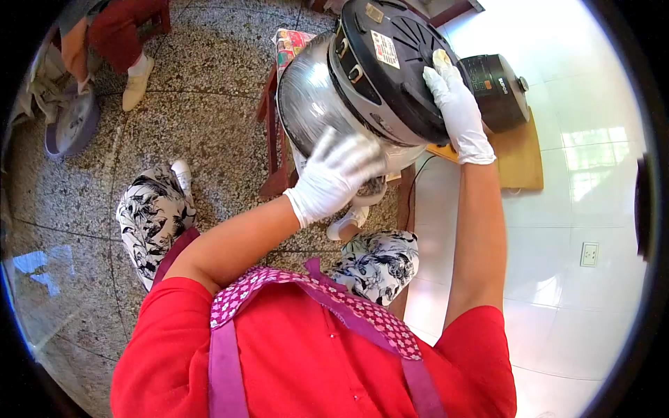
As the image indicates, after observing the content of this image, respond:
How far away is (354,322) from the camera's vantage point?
8.09 inches

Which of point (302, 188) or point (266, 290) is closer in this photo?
point (266, 290)

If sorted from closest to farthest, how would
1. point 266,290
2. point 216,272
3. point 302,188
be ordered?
point 266,290
point 216,272
point 302,188

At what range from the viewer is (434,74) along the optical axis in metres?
0.205

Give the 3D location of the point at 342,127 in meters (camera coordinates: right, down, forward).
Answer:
(0.022, -0.109, 0.277)

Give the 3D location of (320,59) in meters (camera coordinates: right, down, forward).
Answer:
(-0.009, -0.223, 0.268)

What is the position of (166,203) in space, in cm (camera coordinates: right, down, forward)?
(-27.3, -0.7, 29.4)

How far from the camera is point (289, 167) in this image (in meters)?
0.367

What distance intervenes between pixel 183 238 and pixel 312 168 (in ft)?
0.867

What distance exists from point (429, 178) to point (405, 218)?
11.30 inches

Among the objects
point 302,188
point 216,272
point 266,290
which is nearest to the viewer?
point 266,290

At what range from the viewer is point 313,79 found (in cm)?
27.5

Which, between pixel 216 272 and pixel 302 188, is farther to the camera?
pixel 302 188

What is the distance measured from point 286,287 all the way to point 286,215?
0.342 feet

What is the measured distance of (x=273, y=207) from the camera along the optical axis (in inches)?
11.64

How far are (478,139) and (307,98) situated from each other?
0.239 meters

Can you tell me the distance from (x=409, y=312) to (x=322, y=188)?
1168 millimetres

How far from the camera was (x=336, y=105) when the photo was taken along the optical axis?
10.71 inches

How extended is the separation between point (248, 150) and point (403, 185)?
824 mm

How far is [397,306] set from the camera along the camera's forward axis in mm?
1099

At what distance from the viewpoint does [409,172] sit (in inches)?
46.24

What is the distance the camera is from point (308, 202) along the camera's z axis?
31.9 centimetres
